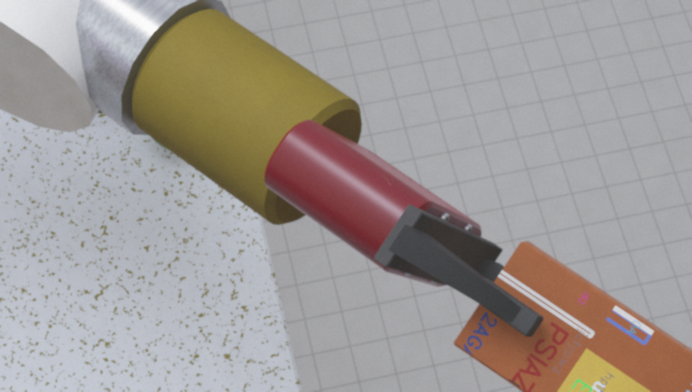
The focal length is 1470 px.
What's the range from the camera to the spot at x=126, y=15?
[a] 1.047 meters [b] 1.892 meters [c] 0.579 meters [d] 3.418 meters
[c] 0.579 meters
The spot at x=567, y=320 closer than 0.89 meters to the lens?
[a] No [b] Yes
[b] Yes
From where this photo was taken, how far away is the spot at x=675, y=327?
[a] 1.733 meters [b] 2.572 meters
[a] 1.733 meters
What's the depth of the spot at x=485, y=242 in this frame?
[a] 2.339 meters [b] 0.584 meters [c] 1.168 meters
[b] 0.584 meters
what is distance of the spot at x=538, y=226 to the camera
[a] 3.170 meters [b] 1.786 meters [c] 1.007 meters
[b] 1.786 meters
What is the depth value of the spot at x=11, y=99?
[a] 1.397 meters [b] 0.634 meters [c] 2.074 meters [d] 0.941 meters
[b] 0.634 meters
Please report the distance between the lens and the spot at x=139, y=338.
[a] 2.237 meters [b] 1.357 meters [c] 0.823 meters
[c] 0.823 meters
